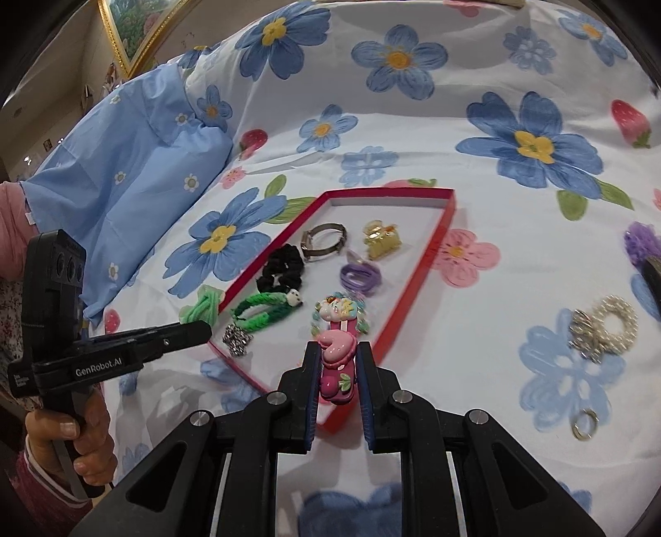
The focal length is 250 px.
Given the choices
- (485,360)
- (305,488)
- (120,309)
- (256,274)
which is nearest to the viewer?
(305,488)

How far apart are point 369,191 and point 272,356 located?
10.18 inches

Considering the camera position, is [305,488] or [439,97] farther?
[439,97]

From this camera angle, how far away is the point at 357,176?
42.0cm

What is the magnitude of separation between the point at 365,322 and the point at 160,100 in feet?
3.097

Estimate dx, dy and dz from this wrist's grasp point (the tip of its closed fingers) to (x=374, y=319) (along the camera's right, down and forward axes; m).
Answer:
(0.034, -0.004, 0.093)

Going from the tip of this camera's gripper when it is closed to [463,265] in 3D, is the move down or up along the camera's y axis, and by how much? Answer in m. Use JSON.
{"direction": "up", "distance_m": 0.054}

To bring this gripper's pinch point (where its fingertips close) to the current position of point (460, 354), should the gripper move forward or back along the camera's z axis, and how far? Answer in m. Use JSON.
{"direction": "forward", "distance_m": 0.045}

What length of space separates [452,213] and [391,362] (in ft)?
0.635

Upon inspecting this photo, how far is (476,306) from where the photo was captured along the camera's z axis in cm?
19.5

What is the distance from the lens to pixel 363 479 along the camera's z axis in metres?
0.115

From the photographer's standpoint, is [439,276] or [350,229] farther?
[350,229]

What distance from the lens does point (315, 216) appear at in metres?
0.383

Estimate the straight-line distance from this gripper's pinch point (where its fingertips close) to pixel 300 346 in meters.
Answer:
0.113

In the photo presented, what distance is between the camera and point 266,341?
25.3cm

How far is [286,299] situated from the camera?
267 mm

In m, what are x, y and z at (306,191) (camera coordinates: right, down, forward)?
(-0.053, -0.166, 0.440)

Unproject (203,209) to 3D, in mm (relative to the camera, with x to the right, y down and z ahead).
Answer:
(-323, -181, 545)

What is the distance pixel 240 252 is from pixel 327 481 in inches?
13.57

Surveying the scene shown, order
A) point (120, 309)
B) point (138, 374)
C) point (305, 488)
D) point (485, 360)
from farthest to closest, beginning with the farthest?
point (120, 309), point (138, 374), point (485, 360), point (305, 488)

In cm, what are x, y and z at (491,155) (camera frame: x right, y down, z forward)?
(24.9, -20.5, 31.3)

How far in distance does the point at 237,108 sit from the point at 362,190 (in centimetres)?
50.8

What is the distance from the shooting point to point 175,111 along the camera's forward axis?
1.908 feet

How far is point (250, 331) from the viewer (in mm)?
271

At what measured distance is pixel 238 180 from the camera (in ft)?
1.846

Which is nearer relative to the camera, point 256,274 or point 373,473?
point 373,473

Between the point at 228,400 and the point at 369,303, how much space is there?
15.6cm
